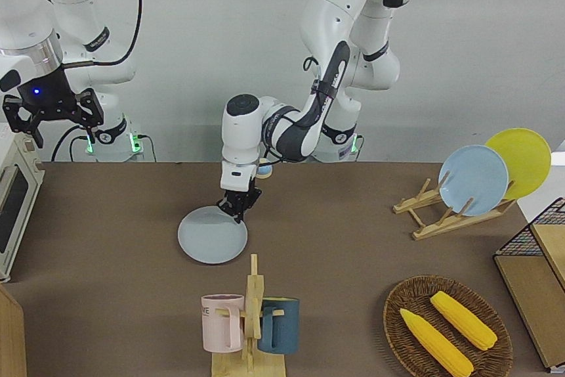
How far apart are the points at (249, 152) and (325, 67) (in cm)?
23.3
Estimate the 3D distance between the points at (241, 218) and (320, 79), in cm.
41.2
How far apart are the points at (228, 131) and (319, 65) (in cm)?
23.1
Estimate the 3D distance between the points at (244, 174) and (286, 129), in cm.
13.7
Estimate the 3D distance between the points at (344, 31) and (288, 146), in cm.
25.6
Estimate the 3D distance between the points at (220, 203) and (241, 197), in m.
0.057
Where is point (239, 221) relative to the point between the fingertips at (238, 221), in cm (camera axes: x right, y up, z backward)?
0.3, 0.0, 0.5
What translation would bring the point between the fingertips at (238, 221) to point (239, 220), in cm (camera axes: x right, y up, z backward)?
0.1, 0.1, 1.8
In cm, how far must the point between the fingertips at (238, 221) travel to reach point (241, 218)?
2.1
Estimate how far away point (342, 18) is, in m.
0.812
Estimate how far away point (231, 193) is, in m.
0.994
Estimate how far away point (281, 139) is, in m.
0.865
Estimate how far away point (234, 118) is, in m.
0.836
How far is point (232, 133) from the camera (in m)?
0.858
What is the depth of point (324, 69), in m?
0.826
